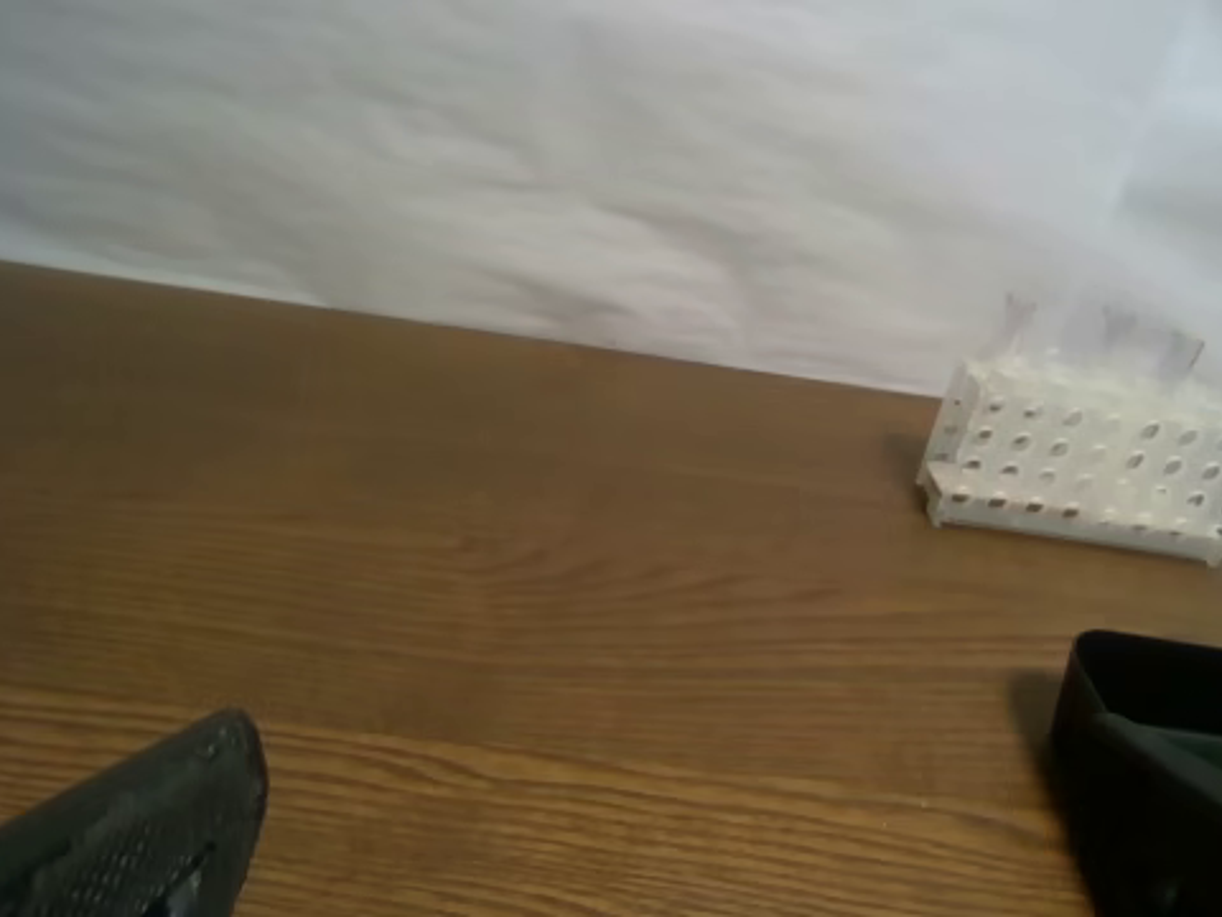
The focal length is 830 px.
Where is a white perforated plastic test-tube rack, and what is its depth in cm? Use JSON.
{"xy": [1075, 454], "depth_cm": 45.9}
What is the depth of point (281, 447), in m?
0.46
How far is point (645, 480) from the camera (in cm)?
48.4
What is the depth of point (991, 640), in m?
0.40
